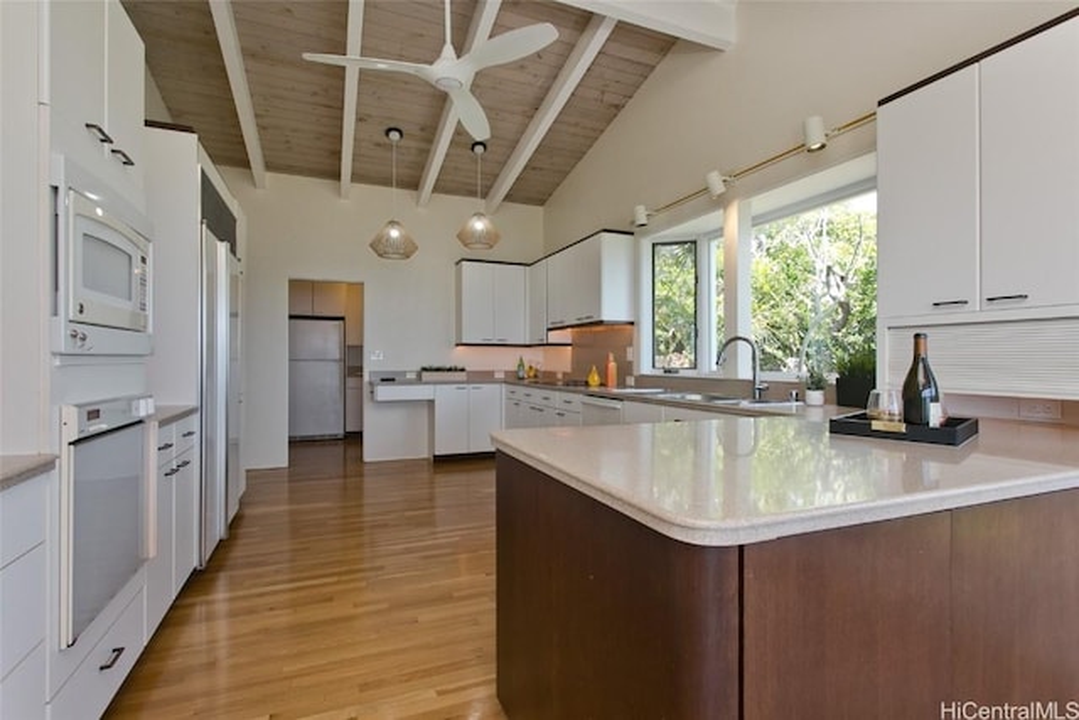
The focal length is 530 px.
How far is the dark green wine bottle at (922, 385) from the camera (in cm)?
148.7
